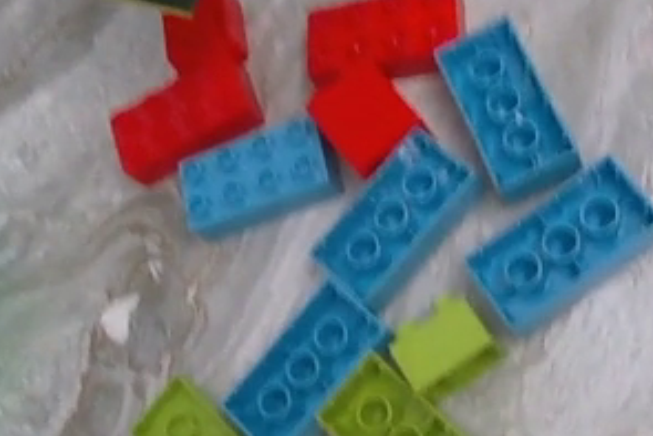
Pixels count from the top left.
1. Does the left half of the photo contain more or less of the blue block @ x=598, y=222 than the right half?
Less.
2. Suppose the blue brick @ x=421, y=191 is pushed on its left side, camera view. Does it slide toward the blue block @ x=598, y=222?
Yes.
